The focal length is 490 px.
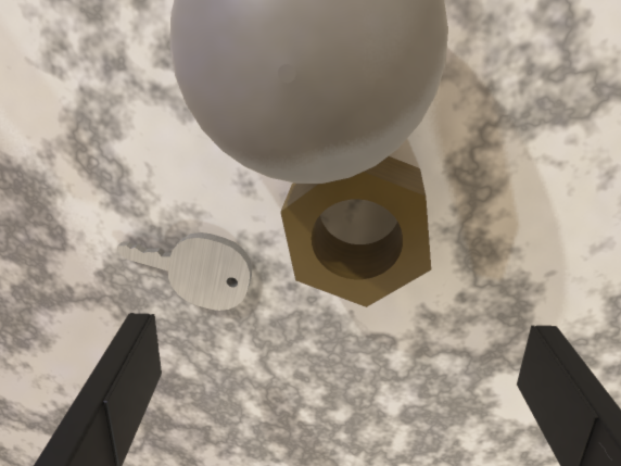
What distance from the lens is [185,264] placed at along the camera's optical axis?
0.540 feet

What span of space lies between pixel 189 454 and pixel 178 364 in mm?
53

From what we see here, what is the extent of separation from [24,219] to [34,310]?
0.040 meters

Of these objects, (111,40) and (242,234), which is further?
(242,234)

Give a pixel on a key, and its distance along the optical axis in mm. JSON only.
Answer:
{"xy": [200, 268], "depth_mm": 165}

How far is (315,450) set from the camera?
206 mm

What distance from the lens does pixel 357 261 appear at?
0.486ft

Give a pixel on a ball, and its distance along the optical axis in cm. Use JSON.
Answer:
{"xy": [308, 64], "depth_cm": 7.8}

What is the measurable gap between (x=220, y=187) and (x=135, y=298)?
58mm

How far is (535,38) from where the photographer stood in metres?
0.124

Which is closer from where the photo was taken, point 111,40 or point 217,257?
point 111,40

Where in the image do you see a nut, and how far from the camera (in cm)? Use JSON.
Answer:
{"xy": [359, 262], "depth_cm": 14.8}

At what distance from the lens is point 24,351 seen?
200 millimetres

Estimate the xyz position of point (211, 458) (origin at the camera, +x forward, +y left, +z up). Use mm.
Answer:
(217, 44, -100)

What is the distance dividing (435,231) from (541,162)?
35 millimetres

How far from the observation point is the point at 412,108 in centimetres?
9.1

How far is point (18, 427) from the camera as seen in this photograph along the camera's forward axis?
8.80 inches

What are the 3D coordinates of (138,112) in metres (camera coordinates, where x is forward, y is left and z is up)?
(0.146, 0.051, 0.036)

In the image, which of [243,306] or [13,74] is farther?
[243,306]

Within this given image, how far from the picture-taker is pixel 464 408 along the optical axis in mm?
185
